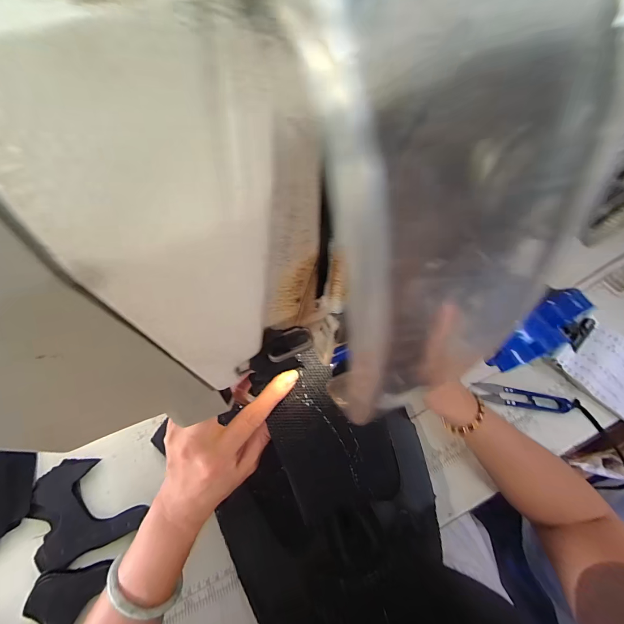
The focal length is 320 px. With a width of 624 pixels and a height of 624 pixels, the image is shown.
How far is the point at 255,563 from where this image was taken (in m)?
0.301

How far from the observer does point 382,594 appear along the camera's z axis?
295 millimetres

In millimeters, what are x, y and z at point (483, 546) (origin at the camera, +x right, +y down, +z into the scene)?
(298, 406, 556)

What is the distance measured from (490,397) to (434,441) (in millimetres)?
104

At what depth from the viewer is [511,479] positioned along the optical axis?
0.332 metres

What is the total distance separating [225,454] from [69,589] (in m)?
0.287

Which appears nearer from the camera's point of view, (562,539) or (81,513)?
(562,539)

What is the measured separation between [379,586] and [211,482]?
7.86 inches

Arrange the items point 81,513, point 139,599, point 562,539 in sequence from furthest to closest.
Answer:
point 81,513, point 562,539, point 139,599

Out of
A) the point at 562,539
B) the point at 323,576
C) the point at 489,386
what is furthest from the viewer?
the point at 489,386

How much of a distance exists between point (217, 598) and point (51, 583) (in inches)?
6.81

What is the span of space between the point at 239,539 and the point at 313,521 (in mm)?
75

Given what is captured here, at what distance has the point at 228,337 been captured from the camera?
0.110 meters

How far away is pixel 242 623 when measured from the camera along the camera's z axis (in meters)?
0.327

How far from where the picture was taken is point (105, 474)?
1.319ft

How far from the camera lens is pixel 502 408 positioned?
43.4cm

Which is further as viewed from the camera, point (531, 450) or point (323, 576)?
point (531, 450)

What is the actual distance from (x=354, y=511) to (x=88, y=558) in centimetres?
31.4

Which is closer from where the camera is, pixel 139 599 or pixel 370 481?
pixel 139 599

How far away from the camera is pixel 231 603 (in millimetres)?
335

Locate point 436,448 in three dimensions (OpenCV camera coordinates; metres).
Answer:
(0.159, 0.173, 0.407)

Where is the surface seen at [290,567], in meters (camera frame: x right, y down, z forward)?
(-0.019, 0.235, 0.294)

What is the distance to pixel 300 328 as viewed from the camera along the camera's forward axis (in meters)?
0.129
